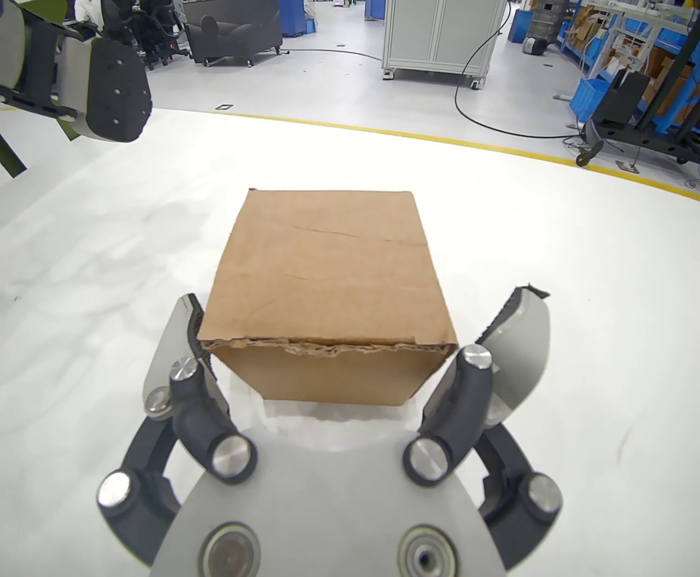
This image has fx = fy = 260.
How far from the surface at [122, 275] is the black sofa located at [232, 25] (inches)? approx. 140.9 in
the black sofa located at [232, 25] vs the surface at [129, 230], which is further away the black sofa located at [232, 25]
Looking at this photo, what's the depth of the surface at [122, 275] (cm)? approx. 20.8 cm
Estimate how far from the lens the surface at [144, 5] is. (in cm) approx. 271.2 cm
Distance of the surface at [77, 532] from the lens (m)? approx. 0.114 m
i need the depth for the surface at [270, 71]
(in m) approx. 2.676 m
